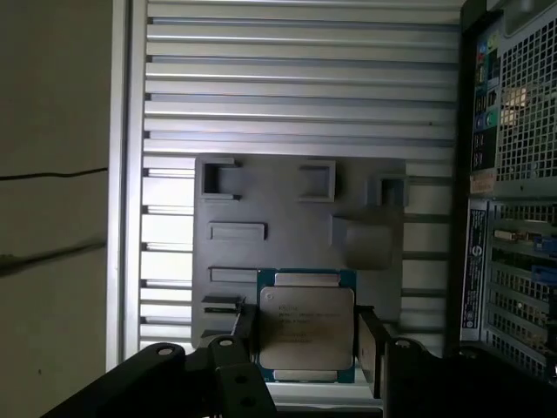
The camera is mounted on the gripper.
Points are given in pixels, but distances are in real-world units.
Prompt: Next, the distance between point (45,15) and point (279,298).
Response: 1483mm.

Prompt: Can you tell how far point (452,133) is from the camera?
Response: 356mm.

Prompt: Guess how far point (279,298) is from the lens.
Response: 156mm.

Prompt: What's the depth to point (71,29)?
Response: 1173mm.

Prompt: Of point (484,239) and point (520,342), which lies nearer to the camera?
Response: Point (520,342).

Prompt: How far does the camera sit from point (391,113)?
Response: 357mm.

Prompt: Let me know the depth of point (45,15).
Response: 1173mm.

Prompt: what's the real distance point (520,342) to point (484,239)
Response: 99mm.

